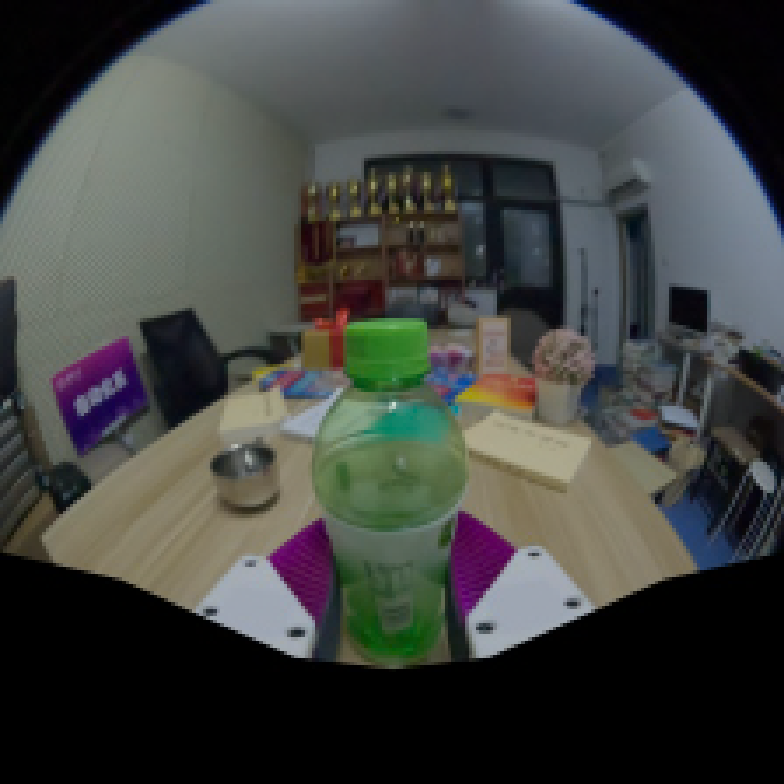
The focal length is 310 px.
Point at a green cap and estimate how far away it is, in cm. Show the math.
Location: (379, 348)
Endpoints: (386, 320), (386, 379)
Size in the image = 379 - 320 = 59 px
Real size ≈ 1.7 cm
Distance from the camera = focal length × real size / size in the image = 310 × 1.7 / 59 = 8.9 cm
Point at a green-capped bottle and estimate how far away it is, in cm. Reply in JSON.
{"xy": [390, 463], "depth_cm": 8.5}
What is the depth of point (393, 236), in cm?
297.0
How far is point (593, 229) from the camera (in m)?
2.714
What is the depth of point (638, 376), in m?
1.642
